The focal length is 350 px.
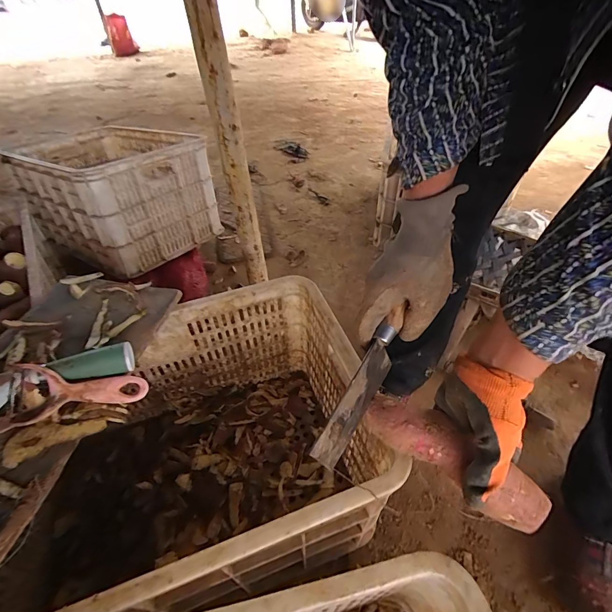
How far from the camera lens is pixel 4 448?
0.379m

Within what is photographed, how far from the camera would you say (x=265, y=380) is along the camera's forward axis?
75.5 cm

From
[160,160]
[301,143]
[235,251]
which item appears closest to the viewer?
[160,160]

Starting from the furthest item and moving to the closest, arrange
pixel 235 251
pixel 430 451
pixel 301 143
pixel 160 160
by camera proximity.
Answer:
pixel 301 143 → pixel 235 251 → pixel 160 160 → pixel 430 451

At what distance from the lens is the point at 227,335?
2.037ft

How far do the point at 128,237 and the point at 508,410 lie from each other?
870 millimetres

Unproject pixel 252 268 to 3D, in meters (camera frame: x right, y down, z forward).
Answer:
(-0.122, -0.086, 0.793)

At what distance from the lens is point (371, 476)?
1.643 feet

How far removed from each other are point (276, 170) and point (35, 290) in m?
1.110

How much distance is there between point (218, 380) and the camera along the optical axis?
693mm

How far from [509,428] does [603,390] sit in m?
0.310

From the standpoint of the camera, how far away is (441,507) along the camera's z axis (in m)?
0.593

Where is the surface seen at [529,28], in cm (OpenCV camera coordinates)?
(19.6, -24.3, 30.3)

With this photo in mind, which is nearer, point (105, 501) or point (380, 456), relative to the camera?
point (380, 456)

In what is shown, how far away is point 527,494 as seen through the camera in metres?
0.328

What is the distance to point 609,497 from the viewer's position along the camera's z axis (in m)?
0.490

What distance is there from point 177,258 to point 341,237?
0.520 m

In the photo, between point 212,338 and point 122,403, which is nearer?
point 122,403

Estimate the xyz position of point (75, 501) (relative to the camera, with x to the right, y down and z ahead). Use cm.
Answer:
(-40.4, 34.2, 60.7)

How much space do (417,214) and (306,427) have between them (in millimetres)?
500

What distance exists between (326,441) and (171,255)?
0.800 metres

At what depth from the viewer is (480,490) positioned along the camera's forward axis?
1.021 ft

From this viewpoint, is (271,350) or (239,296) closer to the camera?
(239,296)
